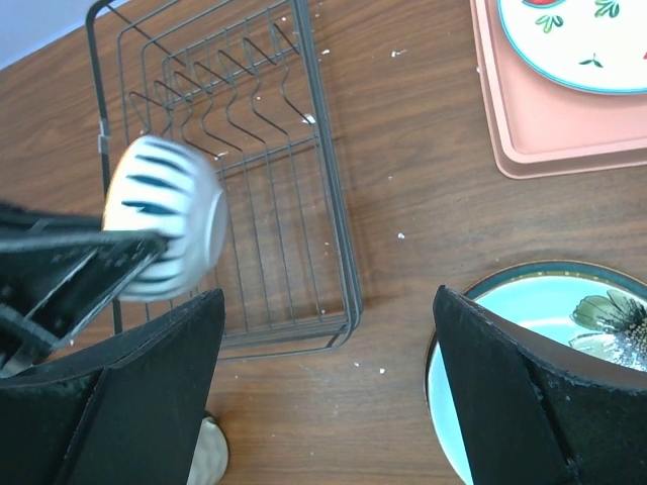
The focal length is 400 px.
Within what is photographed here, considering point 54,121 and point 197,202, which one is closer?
point 197,202

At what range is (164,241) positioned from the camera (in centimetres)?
22.6

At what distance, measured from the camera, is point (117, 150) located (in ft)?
1.858

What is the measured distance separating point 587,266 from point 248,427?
384 mm

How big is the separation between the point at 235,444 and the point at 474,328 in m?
0.438

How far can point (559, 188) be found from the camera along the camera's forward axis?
35.3cm

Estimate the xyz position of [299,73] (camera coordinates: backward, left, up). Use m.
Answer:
(-0.461, 0.037, 0.204)

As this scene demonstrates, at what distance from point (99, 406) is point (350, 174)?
381 millimetres

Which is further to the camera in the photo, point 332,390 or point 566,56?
point 332,390

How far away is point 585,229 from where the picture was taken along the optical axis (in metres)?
0.343

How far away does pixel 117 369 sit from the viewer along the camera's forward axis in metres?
0.075

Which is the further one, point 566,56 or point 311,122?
point 311,122

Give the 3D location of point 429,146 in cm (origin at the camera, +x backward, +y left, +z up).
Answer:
(-39.9, -9.8, 10.3)

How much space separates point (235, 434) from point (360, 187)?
0.320 m

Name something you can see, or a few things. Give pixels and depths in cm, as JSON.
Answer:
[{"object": "rack", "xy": [329, 212], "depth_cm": 43.4}, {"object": "bowl", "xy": [167, 216], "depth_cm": 22.6}]

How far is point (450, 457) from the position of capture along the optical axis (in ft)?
1.068

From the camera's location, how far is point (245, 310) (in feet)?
1.531

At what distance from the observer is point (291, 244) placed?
450 millimetres
